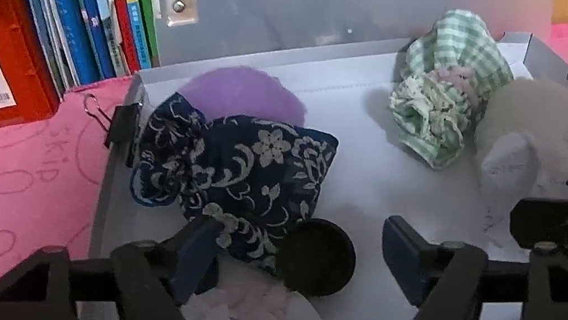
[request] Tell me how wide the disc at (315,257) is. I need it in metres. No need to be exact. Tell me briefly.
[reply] To fit around the disc at (315,257), the fingers should spread 0.03 m.
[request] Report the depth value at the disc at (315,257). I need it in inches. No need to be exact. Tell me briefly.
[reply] The distance from the camera to the disc at (315,257) is 7 in.
